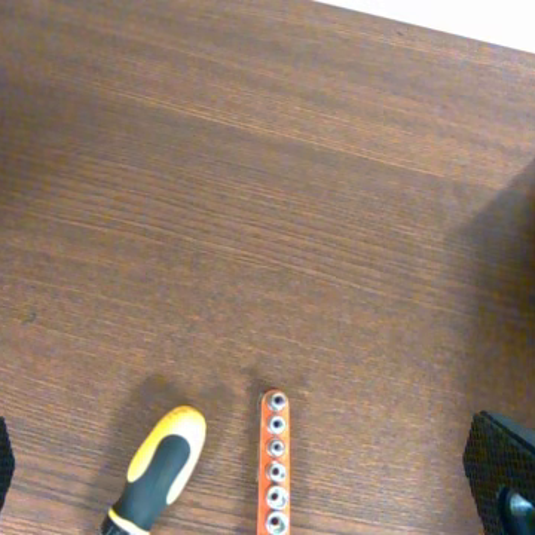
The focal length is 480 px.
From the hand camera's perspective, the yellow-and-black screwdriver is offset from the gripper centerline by 126 millimeters down.
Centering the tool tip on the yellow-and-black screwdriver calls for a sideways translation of 41 millimeters to the left.
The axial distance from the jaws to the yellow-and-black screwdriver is 107 millimeters.
